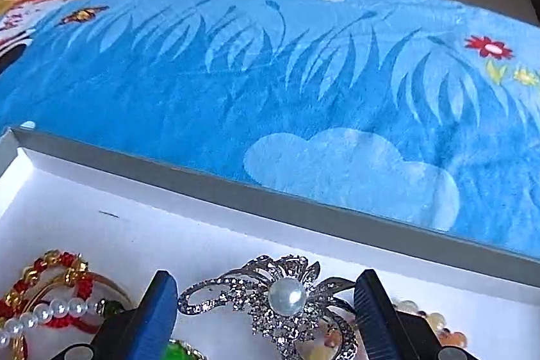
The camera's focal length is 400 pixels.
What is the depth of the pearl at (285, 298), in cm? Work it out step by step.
True span: about 1.2 cm
Endpoints: (278, 313), (296, 278)
Span in pixels = sqrt((296 - 278)^2 + (313 - 278)^2) = 39 px
Distance from the camera = focal length * true span / span in pixels = 400 * 1.2 / 39 = 12.3 cm
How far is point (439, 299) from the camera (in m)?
0.137
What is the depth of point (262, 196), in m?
0.143
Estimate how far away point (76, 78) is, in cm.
24.1
